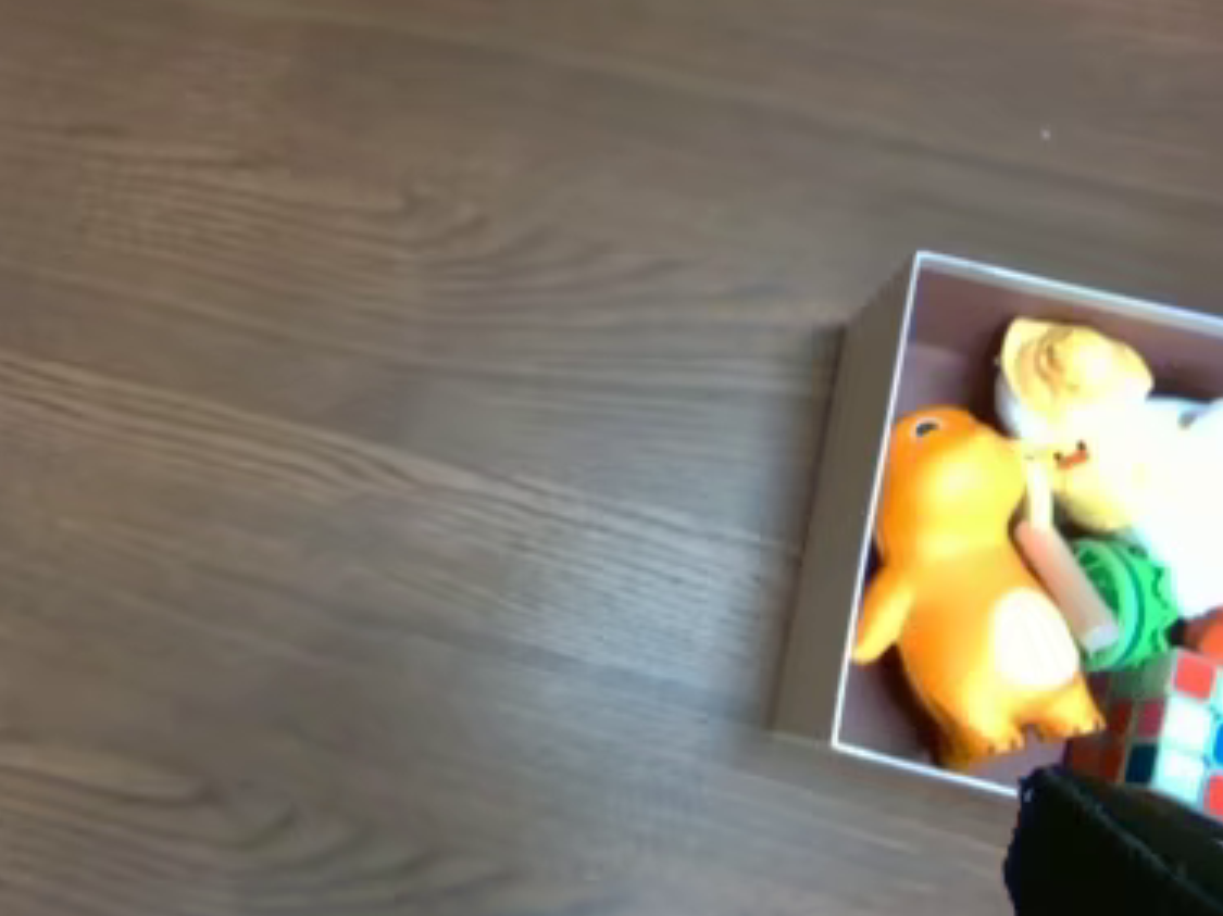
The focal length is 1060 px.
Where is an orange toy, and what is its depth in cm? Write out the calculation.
Pixel: (960, 604)
Edges: (896, 425), (997, 752)
Size in pixels = √((997 − 896)² + (752 − 425)²) = 342 px
Actual size ≈ 13.0 cm
Distance = focal length × actual size ÷ size in pixels = 1060 × 13.0 ÷ 342 = 40.3 cm
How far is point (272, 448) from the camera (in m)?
0.486
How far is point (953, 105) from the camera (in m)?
0.525
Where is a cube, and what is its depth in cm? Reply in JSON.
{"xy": [1205, 744], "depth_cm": 39.5}
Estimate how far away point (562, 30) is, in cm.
53.6
